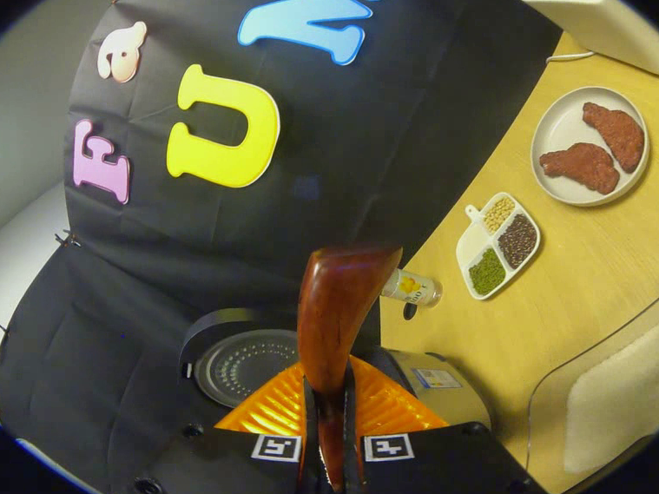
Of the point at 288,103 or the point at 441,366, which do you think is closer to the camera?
the point at 441,366

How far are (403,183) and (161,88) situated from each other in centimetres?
74.9

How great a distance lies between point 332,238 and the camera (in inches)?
30.12

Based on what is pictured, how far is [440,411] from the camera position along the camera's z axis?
0.748 ft

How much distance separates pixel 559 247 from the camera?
0.28 m

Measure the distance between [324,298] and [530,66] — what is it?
75.7 cm

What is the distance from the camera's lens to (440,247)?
2.034 ft

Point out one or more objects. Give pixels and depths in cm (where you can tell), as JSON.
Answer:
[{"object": "white plate", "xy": [589, 146]}, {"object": "white toaster", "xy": [599, 17]}, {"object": "rice cooker", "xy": [425, 382], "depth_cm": 27.7}, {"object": "divided dish", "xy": [498, 239], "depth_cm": 40.9}, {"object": "desk", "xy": [599, 269]}, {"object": "small bottle", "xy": [411, 287], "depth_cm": 52.8}]

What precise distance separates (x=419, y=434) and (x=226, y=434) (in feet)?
0.19

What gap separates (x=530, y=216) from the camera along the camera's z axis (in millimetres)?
351

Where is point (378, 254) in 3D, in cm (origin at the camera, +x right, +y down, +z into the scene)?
(1.6, 0.3, 8.9)

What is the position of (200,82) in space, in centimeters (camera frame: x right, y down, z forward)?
(-33.6, -47.9, 54.5)

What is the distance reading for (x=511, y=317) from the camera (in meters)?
0.33

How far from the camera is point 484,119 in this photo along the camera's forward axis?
51.0 centimetres

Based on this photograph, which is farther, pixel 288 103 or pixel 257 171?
pixel 257 171

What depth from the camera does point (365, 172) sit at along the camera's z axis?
25.40 inches

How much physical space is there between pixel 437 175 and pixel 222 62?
0.63m

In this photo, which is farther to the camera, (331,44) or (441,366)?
(331,44)
